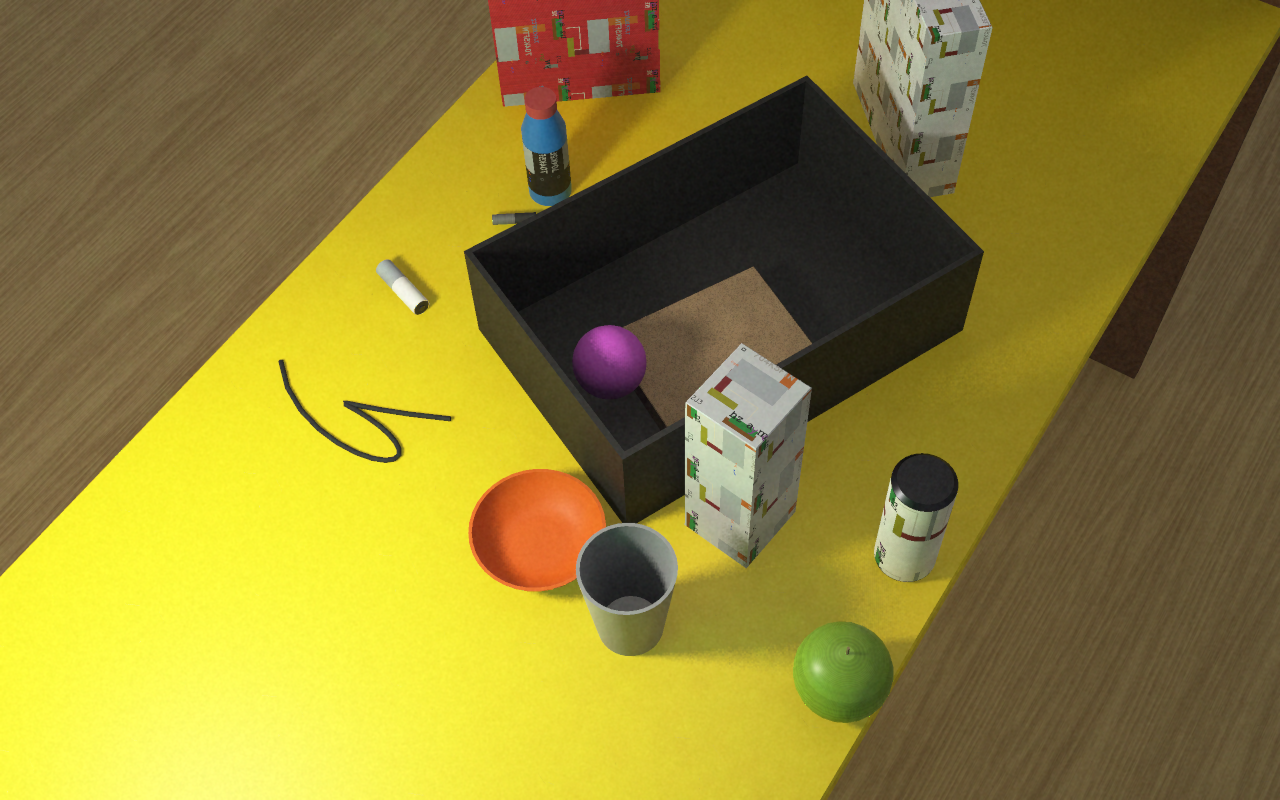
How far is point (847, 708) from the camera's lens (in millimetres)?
1182

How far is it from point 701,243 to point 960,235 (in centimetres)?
27.0

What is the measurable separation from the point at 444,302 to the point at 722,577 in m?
0.395

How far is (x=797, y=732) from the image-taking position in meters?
1.227

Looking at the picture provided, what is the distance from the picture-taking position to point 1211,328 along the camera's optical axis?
2.302 metres

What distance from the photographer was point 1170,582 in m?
2.076

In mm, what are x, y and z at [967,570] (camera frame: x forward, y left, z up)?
(2093, -452, -235)

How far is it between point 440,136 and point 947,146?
0.521 meters

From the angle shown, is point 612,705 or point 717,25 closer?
point 612,705

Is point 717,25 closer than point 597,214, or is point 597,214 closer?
point 597,214

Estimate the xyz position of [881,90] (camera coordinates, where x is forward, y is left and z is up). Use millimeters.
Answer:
(1513, -241, 309)

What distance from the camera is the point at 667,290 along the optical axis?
4.813 ft

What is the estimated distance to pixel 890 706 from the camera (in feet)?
6.526

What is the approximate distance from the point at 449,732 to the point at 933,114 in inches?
28.09

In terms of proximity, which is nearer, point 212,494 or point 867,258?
point 212,494

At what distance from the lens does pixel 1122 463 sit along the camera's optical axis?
7.148 ft

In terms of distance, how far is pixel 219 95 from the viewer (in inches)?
102.87

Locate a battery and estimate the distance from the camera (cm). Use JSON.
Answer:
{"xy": [402, 287], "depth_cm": 145.8}
